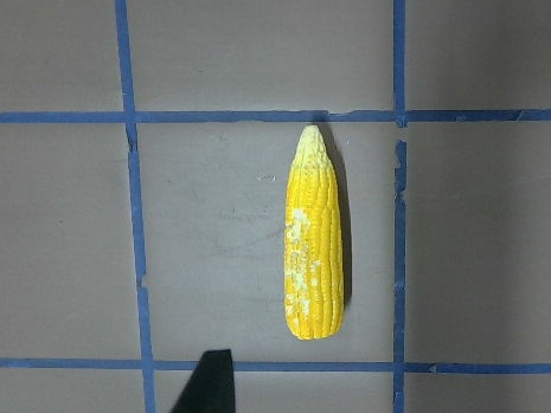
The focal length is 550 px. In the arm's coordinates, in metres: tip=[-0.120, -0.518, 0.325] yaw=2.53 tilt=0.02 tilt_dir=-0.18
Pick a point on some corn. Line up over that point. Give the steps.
Corn: at (312, 212)
Where the gripper would land: (378, 183)
Error right in the image: about -0.055 m
Error up in the image: about -0.017 m
Image right, in the arm's axes = (cos(yaw), sin(yaw)) = (cos(2.53), sin(2.53)) = (-0.819, 0.574)
Image up, in the arm's axes = (-sin(yaw), cos(yaw)) = (-0.574, -0.819)
Move = error right * image right + error up * image up = -0.055 * (-0.819, 0.574) + (-0.017) * (-0.574, -0.819) = (0.055, -0.018) m
Goal = tip + move = (-0.120, -0.518) + (0.055, -0.018) = (-0.065, -0.536) m
Distance to move = sqrt(0.055^2 + (-0.018)^2) = 0.058 m
Lined up before the move (within 0.02 m)? 0.058 >= 0.02, so no
